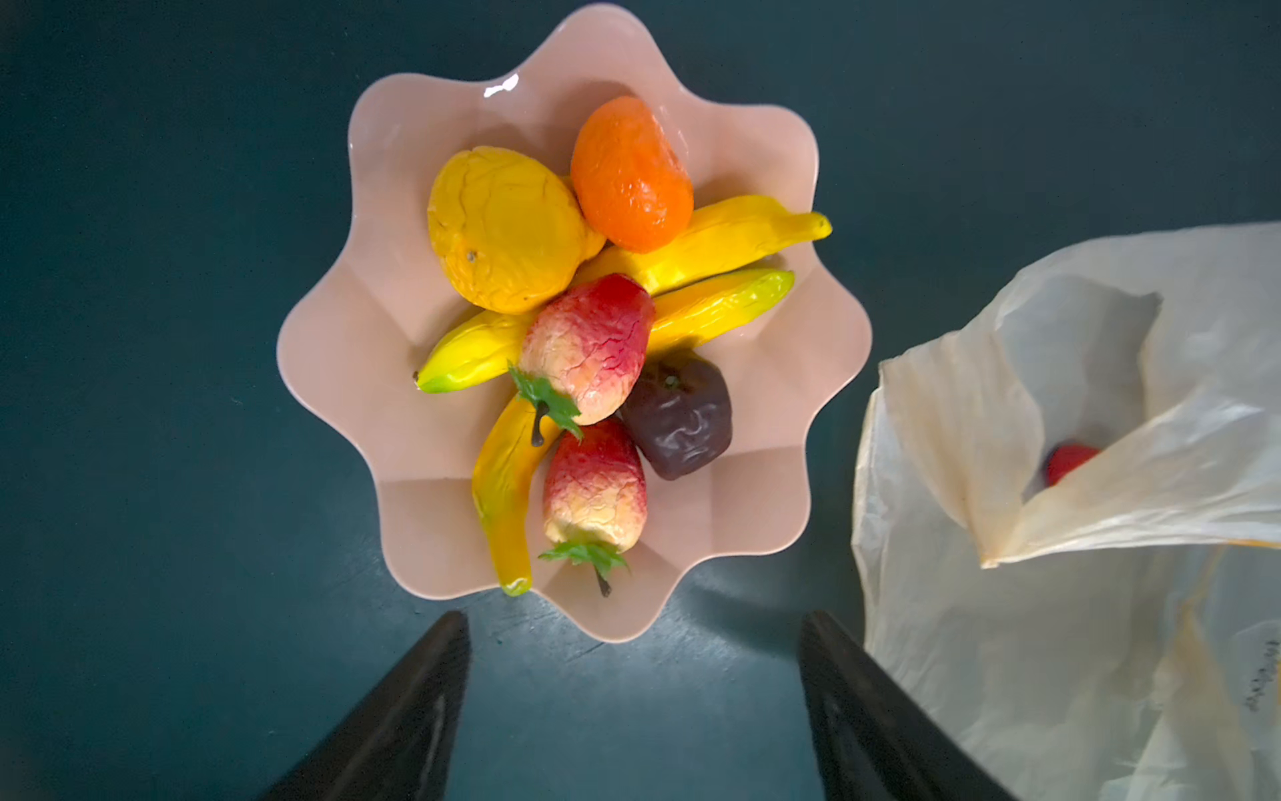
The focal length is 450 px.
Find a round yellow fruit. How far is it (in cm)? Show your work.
Location: (505, 227)
Edges: (450, 283), (554, 173)
Size in the image = √((554 - 450)² + (283 - 173)²) = 151 px
True size ≈ 5.9 cm
Distance from the camera = focal length × true size / size in the image = 450 × 5.9 / 151 = 17.6 cm
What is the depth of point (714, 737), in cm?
30.2
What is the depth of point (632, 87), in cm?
19.8
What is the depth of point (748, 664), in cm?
30.2
